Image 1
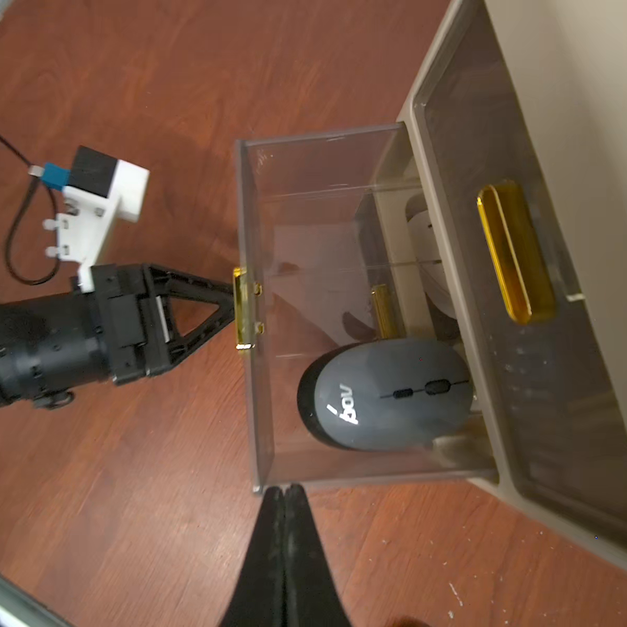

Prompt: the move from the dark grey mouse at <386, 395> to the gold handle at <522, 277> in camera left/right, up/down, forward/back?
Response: right 3 centimetres, up 6 centimetres, back 7 centimetres

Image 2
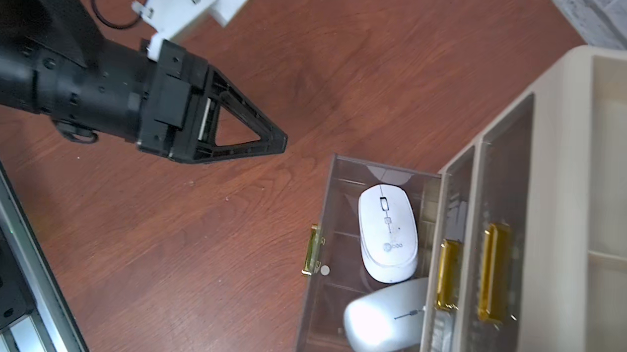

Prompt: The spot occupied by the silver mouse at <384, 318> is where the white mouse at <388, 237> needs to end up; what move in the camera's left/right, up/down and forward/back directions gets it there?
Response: left 0 centimetres, down 7 centimetres, back 1 centimetre

